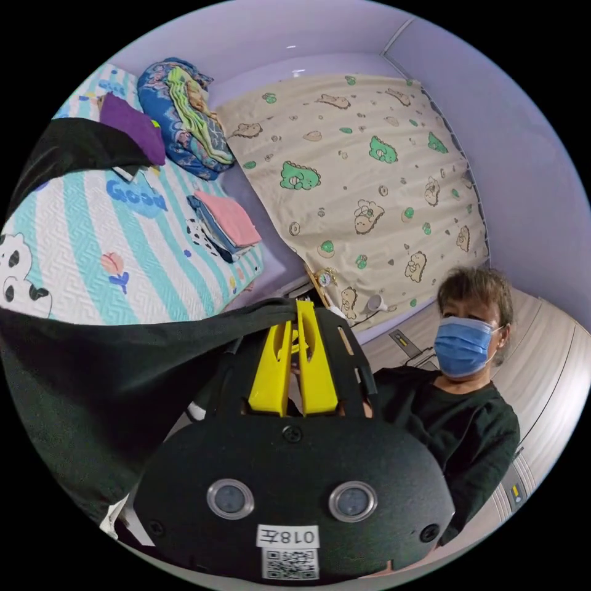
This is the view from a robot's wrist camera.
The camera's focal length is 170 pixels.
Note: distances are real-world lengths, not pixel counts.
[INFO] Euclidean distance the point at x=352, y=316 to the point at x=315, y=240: 0.75 m
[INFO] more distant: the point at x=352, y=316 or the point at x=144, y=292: The point at x=352, y=316
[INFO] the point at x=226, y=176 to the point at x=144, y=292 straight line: 1.34 m
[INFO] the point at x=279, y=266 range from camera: 1.50 m
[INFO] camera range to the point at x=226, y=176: 1.17 m
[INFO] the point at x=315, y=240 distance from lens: 1.35 m
